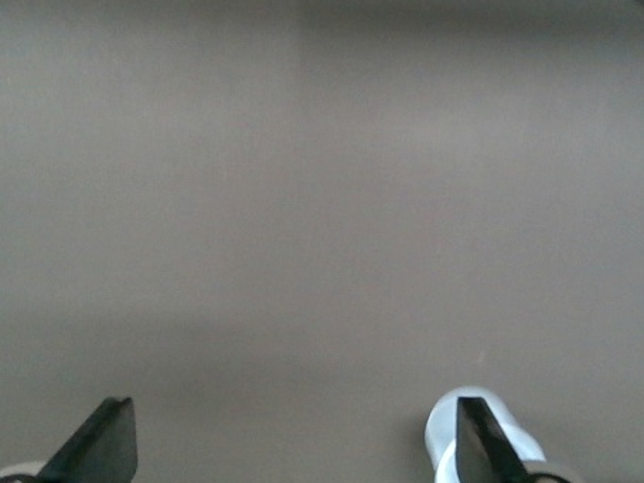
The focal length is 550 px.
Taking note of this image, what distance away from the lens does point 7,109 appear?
53.9cm

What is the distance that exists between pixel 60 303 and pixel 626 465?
1.943 feet

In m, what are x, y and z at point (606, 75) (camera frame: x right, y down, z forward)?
(0.265, -0.154, 0.503)

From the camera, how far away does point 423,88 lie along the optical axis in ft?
1.684

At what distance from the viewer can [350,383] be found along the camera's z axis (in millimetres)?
553

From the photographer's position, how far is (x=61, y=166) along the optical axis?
543 mm

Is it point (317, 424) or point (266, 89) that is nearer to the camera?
point (266, 89)

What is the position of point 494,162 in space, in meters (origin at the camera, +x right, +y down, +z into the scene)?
(0.164, -0.075, 0.518)

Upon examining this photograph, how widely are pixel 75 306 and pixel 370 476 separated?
347mm

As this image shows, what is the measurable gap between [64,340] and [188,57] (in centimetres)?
31.5

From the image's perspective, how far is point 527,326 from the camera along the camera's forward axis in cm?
53.5

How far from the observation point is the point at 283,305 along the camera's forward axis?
54.7cm

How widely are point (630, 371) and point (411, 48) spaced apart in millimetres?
378

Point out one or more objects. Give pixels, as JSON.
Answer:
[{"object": "cup", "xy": [449, 425]}]

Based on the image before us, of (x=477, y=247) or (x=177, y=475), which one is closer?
(x=477, y=247)

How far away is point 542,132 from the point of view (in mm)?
512

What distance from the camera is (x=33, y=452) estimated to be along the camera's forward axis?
0.584 metres
